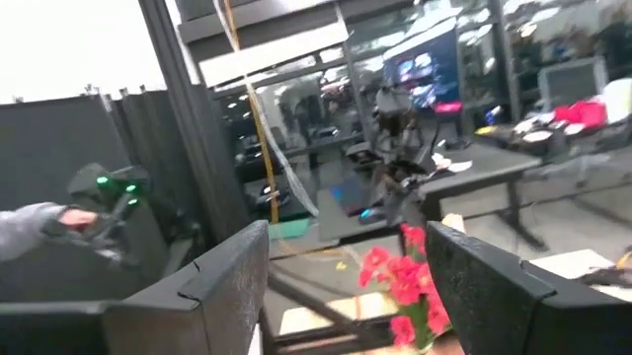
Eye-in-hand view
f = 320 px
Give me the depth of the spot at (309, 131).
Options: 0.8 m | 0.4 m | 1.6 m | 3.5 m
3.5 m
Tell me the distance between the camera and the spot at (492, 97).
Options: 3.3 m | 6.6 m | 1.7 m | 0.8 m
3.3 m
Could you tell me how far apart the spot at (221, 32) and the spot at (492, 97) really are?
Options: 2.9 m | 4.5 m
2.9 m
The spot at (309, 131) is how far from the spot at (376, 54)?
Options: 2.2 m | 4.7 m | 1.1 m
1.1 m
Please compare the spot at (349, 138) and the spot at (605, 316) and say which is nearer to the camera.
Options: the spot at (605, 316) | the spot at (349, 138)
the spot at (605, 316)
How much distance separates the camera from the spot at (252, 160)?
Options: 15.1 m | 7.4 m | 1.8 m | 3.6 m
3.6 m
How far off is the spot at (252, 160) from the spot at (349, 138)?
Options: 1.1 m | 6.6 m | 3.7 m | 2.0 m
1.1 m
